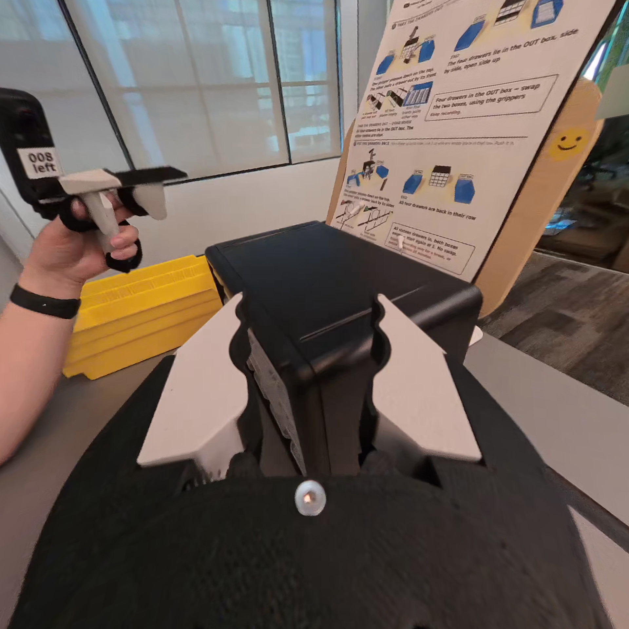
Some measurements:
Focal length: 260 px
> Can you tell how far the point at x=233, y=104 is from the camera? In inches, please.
The depth is 99.3 in.
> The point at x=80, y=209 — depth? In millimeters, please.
The camera is 277 mm from the point at x=80, y=209.
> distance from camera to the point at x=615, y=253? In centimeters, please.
It's roughly 192.8 cm from the lens.
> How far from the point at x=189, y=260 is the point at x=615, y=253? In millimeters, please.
Best guess: 2834 mm.
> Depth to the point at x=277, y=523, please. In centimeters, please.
It's about 4.7 cm away.
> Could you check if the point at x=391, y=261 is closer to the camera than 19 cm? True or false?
False
